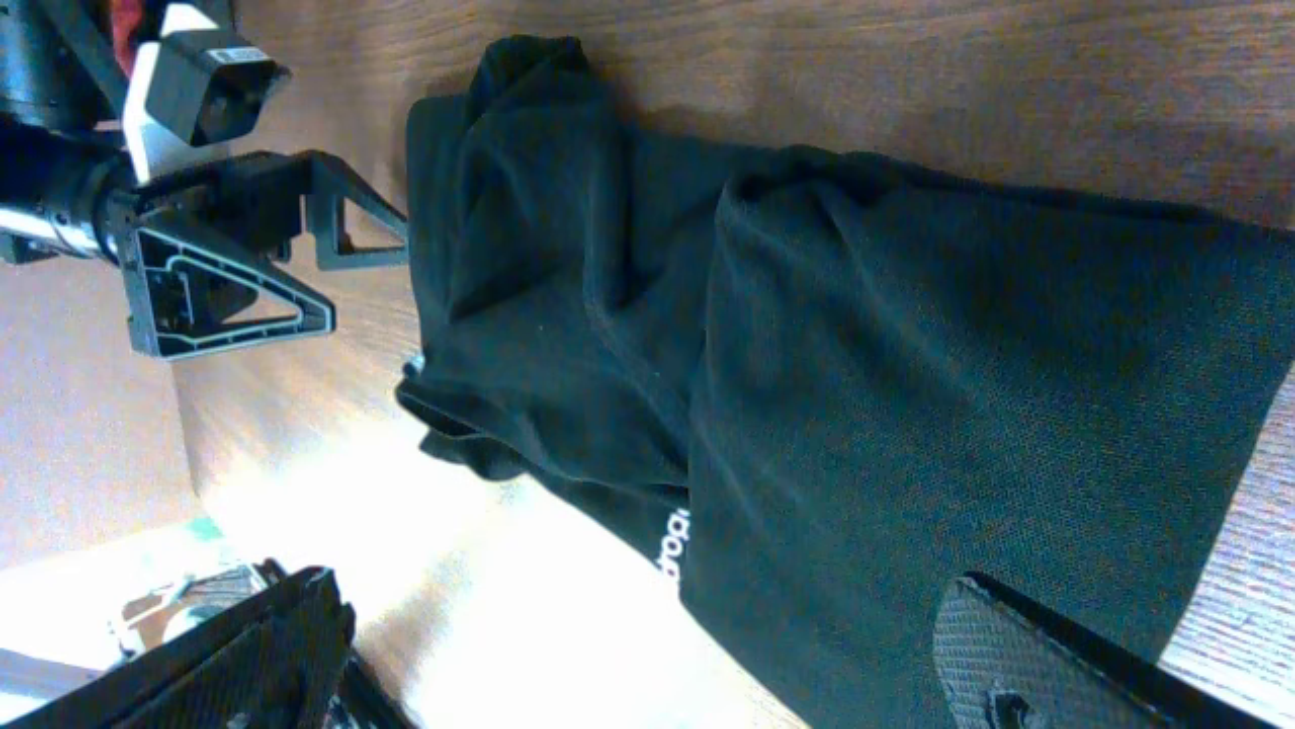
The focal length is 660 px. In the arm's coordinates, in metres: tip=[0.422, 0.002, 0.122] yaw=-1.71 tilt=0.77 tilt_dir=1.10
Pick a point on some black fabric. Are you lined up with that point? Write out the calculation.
Black fabric: pixel (905, 365)
Going straight down, the gripper lands at: (895, 450)
Offset right in the image ≈ 0.000 m
Offset up in the image ≈ 0.021 m
Image right, in the arm's axes = (cos(yaw), sin(yaw)) = (cos(-1.71), sin(-1.71)) = (-0.139, -0.990)
Image up, in the arm's axes = (-sin(yaw), cos(yaw)) = (0.990, -0.139)
Move = offset right × image right + offset up × image up = 0.000 × (-0.139, -0.990) + 0.021 × (0.990, -0.139) = (0.021, -0.003) m
New position = tip + move = (0.422, 0.002) + (0.021, -0.003) = (0.443, -0.001) m
Distance to move = √(0.021² + (-0.003)²) = 0.021 m
Lined up (within 0.02 m)? 0.021 ≥ 0.02, so no
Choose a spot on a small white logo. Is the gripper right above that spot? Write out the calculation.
Small white logo: pixel (676, 527)
Going straight down, the gripper lands at: (895, 450)
Offset right in the image ≈ -0.087 m
Offset up in the image ≈ -0.056 m
Image right, in the arm's axes = (cos(yaw), sin(yaw)) = (cos(-1.71), sin(-1.71)) = (-0.139, -0.990)
Image up, in the arm's axes = (-sin(yaw), cos(yaw)) = (0.990, -0.139)
Move = offset right × image right + offset up × image up = -0.087 × (-0.139, -0.990) + (-0.056) × (0.990, -0.139) = (-0.043, 0.094) m
New position = tip + move = (0.422, 0.002) + (-0.043, 0.094) = (0.379, 0.096) m
Distance to move = √((-0.043)² + 0.094²) = 0.103 m
Lined up (within 0.02 m)? 0.103 ≥ 0.02, so no
